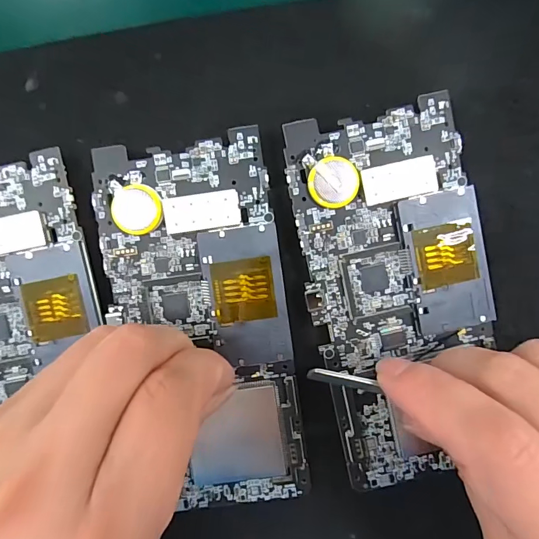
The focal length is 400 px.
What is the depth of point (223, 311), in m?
0.16
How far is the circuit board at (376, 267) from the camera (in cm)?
16.5
